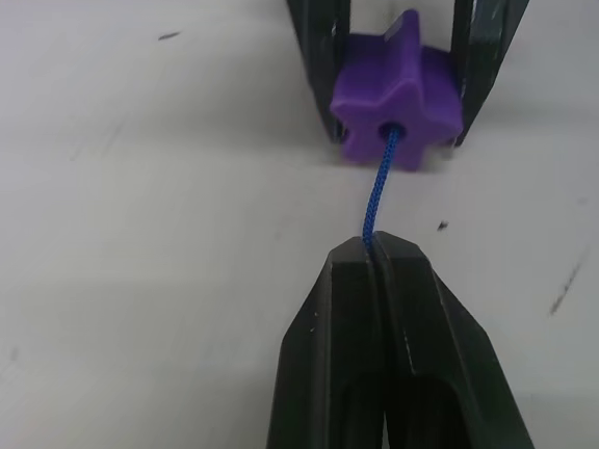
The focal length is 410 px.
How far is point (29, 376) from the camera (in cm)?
8.9
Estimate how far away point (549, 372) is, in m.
0.087
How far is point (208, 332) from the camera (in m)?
0.093
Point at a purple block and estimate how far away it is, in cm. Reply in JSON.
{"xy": [393, 80], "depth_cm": 9.5}
